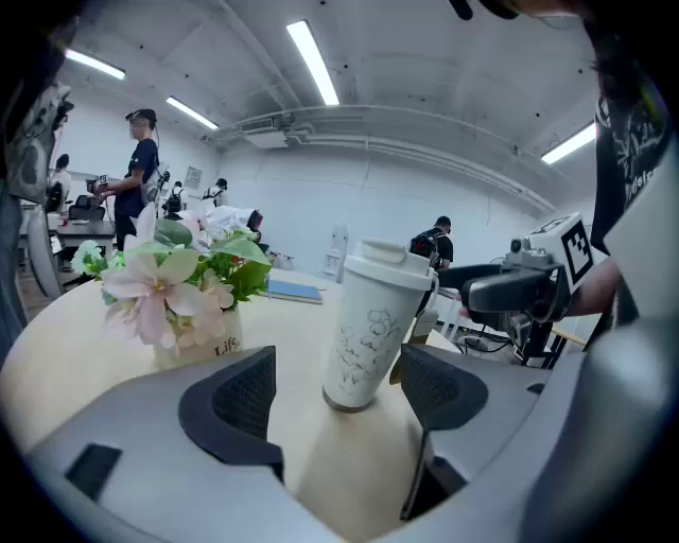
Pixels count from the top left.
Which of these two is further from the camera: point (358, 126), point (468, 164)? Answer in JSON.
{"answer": "point (358, 126)"}
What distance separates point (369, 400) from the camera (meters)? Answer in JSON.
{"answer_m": 0.16}
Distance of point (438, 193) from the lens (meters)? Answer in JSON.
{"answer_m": 2.58}
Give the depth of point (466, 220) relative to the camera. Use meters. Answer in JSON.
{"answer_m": 2.49}
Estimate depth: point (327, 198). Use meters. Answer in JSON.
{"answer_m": 3.05}
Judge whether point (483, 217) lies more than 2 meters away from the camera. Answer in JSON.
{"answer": true}
